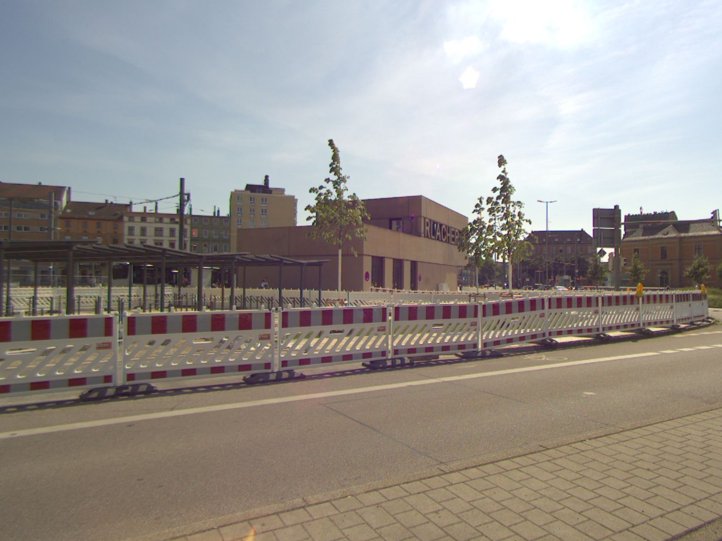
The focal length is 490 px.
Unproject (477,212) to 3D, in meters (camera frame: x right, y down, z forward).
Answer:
(5.67, -2.73, 23.36)

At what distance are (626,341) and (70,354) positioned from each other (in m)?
12.8

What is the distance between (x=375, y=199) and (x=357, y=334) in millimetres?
24946

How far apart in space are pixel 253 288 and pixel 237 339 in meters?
14.7

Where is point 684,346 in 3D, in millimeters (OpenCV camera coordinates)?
(7063, 1588, 10275)

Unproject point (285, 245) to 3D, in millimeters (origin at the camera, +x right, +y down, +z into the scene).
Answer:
(-4537, -1458, 29412)

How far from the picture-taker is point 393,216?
36.5m

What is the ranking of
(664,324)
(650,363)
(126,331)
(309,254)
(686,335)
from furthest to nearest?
1. (309,254)
2. (664,324)
3. (686,335)
4. (650,363)
5. (126,331)

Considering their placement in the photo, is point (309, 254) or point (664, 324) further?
point (309, 254)

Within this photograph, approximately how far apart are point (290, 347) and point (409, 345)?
275cm

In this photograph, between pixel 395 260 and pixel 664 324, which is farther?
pixel 395 260

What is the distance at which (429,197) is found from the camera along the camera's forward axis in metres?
37.2

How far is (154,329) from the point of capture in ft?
22.9

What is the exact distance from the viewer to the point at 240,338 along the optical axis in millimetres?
11836

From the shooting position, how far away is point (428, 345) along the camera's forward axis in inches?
368

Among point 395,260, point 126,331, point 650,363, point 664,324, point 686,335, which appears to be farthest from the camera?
point 395,260

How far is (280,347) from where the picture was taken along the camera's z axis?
412 inches

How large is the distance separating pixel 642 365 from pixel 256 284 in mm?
20932

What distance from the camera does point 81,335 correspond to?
267 inches

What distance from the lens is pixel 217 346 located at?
1138cm

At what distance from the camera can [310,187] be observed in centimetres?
1553

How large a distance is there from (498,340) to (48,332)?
313 inches
